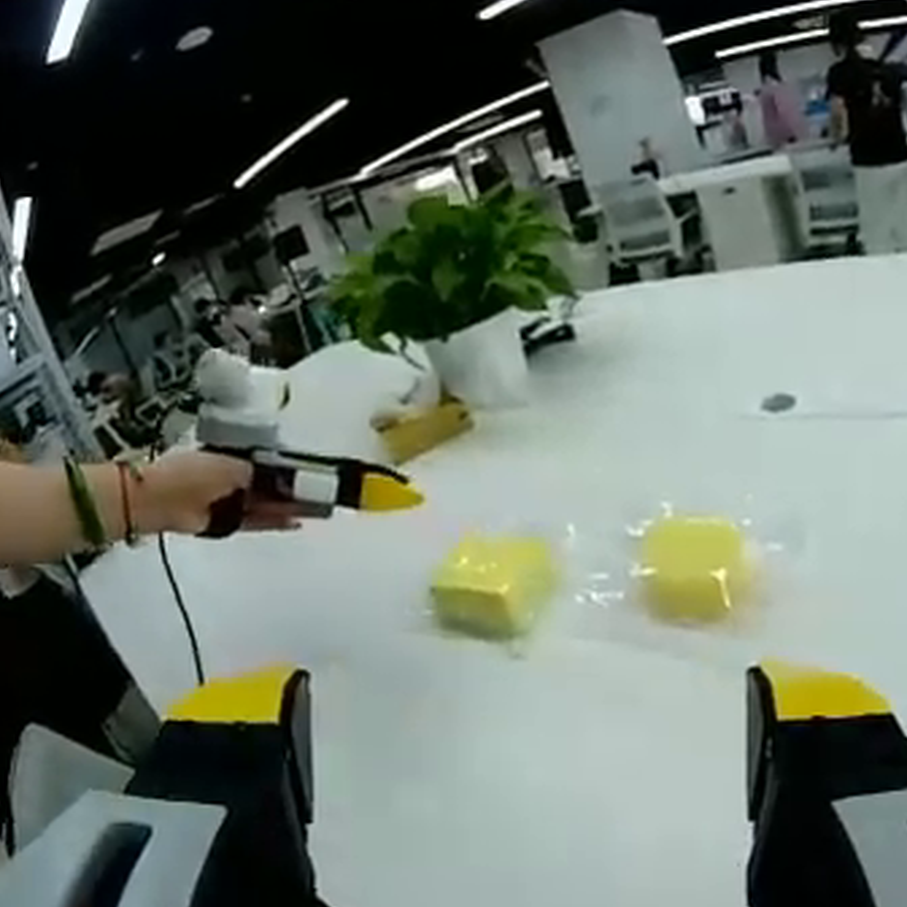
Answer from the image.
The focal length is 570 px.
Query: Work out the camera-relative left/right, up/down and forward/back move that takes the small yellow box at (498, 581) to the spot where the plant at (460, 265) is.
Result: 72 mm to the left, then 343 mm up, then 357 mm forward
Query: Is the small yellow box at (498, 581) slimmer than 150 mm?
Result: Yes
